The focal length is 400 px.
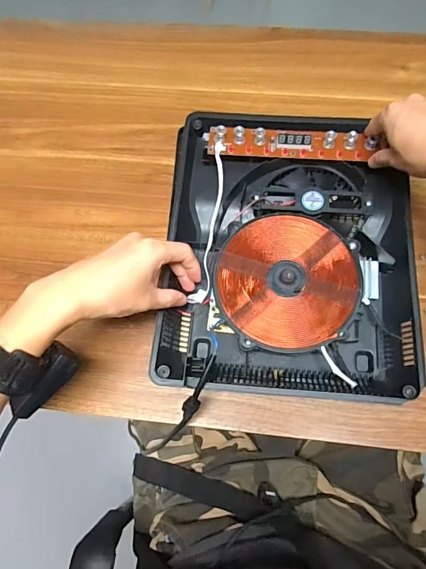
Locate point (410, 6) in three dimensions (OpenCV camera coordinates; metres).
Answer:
(1.003, -1.412, 2.052)

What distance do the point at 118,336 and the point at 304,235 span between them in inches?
9.82

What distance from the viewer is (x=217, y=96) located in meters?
0.602

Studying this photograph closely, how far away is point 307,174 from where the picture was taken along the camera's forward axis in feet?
1.705

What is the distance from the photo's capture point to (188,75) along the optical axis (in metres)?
0.622

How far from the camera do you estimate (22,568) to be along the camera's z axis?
59.3cm

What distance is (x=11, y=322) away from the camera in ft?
1.081

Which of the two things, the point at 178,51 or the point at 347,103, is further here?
the point at 178,51

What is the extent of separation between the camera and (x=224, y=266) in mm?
448

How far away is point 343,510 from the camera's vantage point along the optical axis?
0.530 m

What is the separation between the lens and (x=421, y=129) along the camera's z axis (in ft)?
1.254

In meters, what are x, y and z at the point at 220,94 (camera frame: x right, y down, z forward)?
(0.011, -0.281, 0.602)

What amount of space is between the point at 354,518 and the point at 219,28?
2.486ft

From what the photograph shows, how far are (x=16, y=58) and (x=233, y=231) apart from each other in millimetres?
467

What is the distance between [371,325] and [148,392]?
263 millimetres

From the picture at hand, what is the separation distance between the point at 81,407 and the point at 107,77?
48.8cm

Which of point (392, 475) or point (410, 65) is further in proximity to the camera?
point (410, 65)

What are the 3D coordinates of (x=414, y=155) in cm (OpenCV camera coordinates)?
(19.5, -12.4, 38.7)

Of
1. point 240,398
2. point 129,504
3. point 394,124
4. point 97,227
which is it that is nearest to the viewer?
point 394,124

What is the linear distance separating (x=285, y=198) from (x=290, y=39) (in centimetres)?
32.2

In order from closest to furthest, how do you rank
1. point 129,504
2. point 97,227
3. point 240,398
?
point 240,398 < point 97,227 < point 129,504

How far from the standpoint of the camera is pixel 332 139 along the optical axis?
0.494 m

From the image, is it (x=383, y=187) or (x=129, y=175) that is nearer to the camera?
(x=383, y=187)
